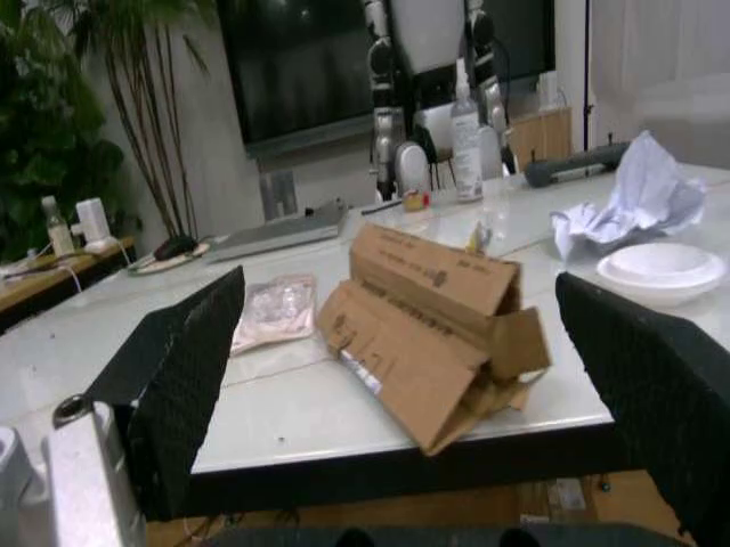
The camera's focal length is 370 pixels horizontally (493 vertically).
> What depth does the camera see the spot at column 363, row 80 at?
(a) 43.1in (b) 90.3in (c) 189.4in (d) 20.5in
(b) 90.3in
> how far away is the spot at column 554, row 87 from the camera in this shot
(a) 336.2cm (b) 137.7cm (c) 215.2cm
(c) 215.2cm
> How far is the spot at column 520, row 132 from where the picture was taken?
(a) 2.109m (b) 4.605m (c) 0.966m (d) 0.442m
(a) 2.109m
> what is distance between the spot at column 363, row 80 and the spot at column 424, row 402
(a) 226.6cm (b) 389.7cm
(a) 226.6cm
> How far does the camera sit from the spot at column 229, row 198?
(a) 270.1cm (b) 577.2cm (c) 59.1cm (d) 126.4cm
(a) 270.1cm
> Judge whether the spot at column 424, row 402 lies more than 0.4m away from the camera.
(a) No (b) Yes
(a) No
